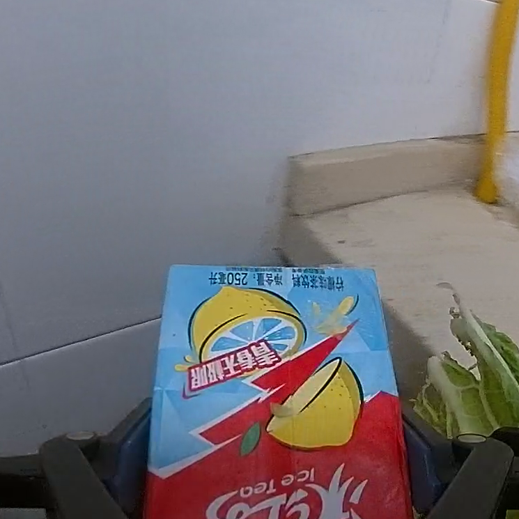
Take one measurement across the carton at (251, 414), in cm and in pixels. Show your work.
Real size ~ 6.2 cm
Endpoints: (150, 412), (401, 417)
Size in pixels = sqrt((401 - 150)**2 + (417 - 412)**2) = 251 px
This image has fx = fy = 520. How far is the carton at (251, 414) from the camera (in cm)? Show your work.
Depth = focal length * real size / size in pixels = 520 * 6.2 / 251 = 12.8 cm
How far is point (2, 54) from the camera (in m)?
0.20
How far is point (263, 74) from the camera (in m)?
0.29
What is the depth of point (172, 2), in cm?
23.5
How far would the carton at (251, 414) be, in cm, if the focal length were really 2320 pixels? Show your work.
Depth = focal length * real size / size in pixels = 2320 * 6.2 / 251 = 57.3 cm
